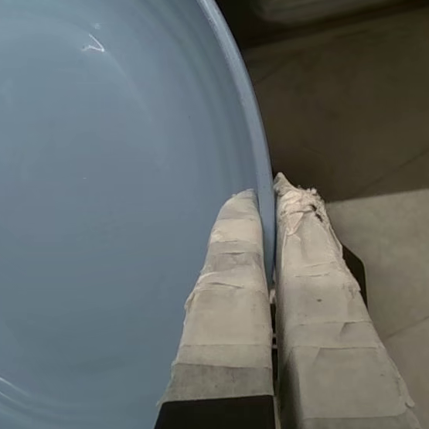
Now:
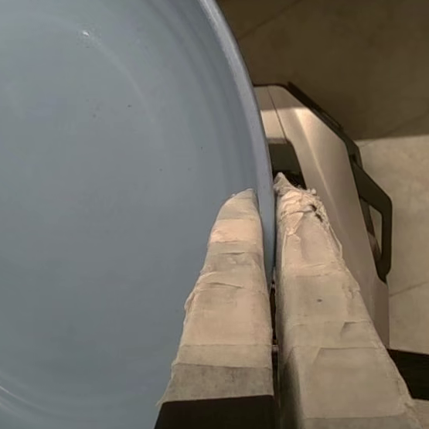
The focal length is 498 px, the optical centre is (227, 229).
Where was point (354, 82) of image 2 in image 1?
[318, 150]
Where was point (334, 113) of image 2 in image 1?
[302, 179]
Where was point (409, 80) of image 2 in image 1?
[367, 146]
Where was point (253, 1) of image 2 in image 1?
hidden
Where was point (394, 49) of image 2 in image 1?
[351, 119]
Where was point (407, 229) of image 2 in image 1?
[380, 281]
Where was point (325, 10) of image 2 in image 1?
[285, 88]
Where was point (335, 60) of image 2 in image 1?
[299, 132]
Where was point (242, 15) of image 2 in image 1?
hidden
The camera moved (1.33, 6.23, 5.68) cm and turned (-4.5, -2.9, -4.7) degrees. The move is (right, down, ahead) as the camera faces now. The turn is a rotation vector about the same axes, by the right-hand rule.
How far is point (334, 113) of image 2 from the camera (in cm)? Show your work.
Same point in image 1: (302, 179)
Lens distortion: small
With the camera's turn undone = (302, 179) rotated by (4.5, 2.9, 4.7) degrees = (334, 146)
Shift in y = 146 - 113 = 33 px
Pixels from centre = 146 - 229 = -83 px
Depth = (focal length * move down - pixels from centre * move ahead) / shift = (498 * 6.23 - (-83) * 5.68) / 33 = (3102.54 - (-471.44)) / 33 = 3573.98 / 33 = 108.3 cm
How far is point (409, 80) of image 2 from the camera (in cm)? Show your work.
Same point in image 1: (367, 146)
Lens distortion: small
With the camera's turn undone = (367, 146) rotated by (4.5, 2.9, 4.7) degrees = (405, 117)
Shift in y = 117 - 80 = 37 px
Pixels from centre = 117 - 229 = -112 px
Depth = (focal length * move down - pixels from centre * move ahead) / shift = (498 * 6.23 - (-112) * 5.68) / 37 = (3102.54 - (-636.16)) / 37 = 3738.7 / 37 = 101.0 cm
